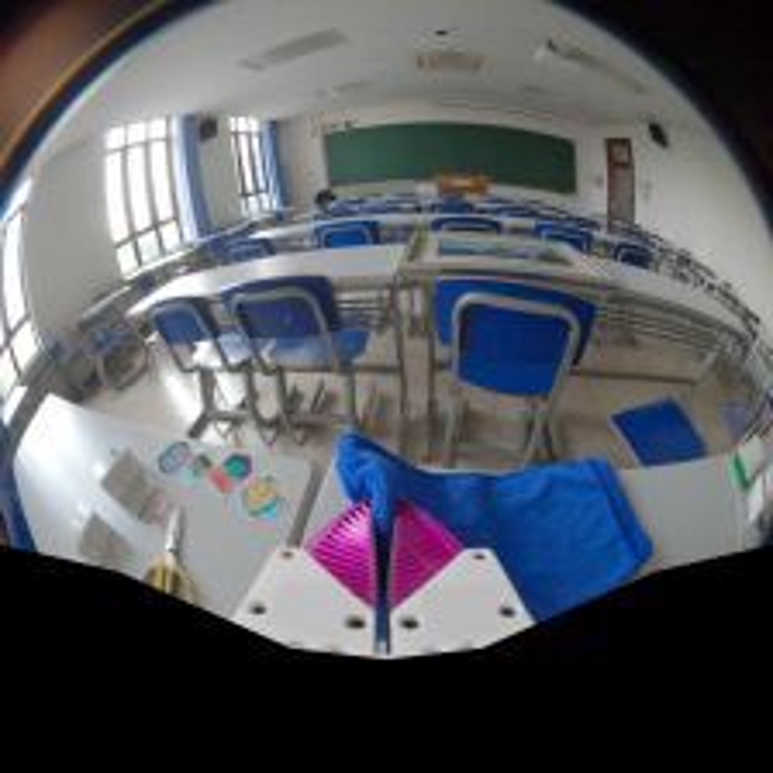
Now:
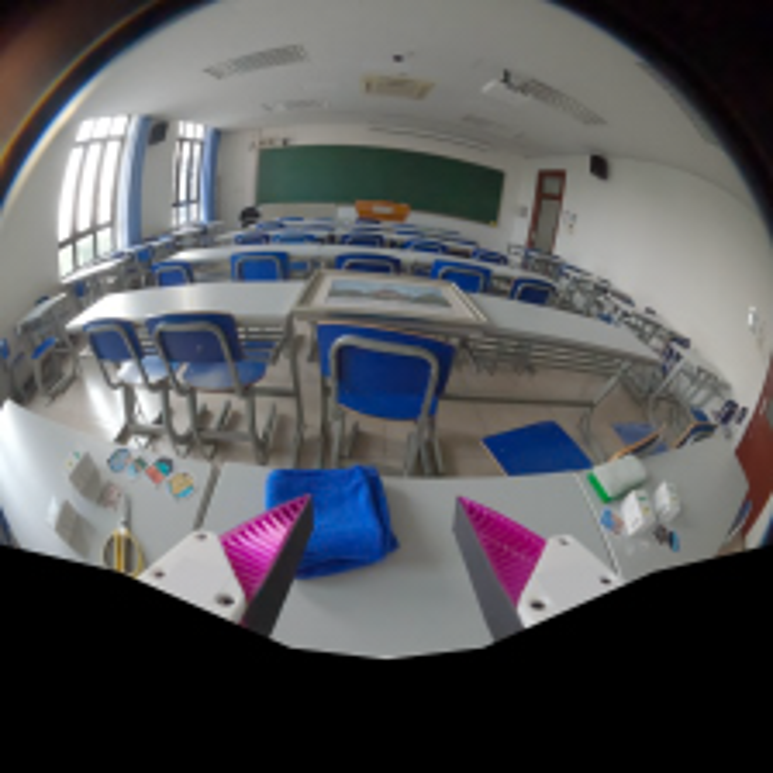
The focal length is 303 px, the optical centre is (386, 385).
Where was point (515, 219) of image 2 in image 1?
[593, 188]
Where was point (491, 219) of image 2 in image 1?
[570, 188]
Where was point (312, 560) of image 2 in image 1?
hidden
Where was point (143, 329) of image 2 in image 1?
[218, 306]
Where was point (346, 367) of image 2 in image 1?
[470, 333]
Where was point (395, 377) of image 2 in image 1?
[528, 344]
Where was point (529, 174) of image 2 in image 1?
[597, 142]
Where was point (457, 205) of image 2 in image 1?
[535, 175]
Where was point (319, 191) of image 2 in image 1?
[393, 169]
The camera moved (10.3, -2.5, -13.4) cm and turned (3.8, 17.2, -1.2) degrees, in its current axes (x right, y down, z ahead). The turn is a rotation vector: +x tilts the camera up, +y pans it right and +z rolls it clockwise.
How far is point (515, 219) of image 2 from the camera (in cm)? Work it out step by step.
Same point in image 1: (593, 188)
Lens distortion: too large to triangulate
Depth by eye ≈ 605.9 cm
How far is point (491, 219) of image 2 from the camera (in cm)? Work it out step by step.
Same point in image 1: (570, 188)
Lens distortion: too large to triangulate
Depth by eye ≈ 601.0 cm
